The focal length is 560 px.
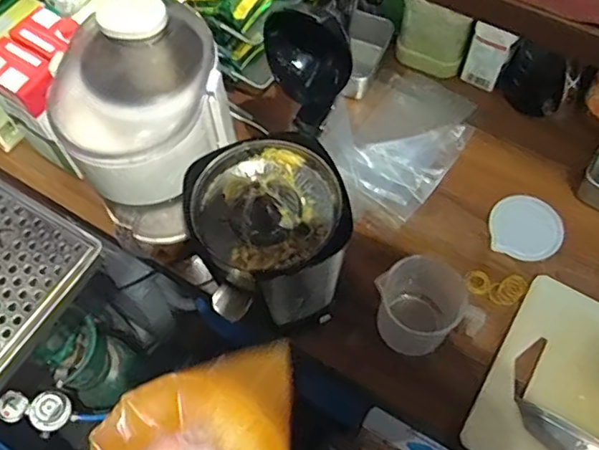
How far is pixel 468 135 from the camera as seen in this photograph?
0.857m

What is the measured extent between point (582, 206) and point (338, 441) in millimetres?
894

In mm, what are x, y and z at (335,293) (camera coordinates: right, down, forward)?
(48, 90, 740)

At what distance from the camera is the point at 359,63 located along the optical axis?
0.962 meters

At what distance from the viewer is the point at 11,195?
0.551 meters

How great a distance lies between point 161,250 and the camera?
0.790 meters

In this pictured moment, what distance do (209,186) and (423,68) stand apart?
18.98 inches

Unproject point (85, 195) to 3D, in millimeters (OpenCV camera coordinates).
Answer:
(-320, -43, 842)

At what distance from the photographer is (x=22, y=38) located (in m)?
0.713

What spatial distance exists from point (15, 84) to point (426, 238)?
0.570 m

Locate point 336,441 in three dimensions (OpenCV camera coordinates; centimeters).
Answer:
(9.4, 54.9, 143.0)

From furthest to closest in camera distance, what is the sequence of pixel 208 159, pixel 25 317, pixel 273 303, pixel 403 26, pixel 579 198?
pixel 403 26 > pixel 579 198 > pixel 273 303 > pixel 208 159 > pixel 25 317

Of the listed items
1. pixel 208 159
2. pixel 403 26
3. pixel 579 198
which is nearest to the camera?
pixel 208 159

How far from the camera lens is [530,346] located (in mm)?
718

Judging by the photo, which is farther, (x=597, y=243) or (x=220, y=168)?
(x=597, y=243)

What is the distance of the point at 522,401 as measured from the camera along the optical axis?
68.5 centimetres

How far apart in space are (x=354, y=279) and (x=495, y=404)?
231 mm

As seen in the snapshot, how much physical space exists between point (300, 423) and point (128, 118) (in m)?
1.015

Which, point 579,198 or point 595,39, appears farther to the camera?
point 579,198

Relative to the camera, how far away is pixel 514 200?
31.75 inches

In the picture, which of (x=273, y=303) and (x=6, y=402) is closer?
(x=273, y=303)

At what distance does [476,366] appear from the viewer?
0.706 metres

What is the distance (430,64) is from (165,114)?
0.467 meters
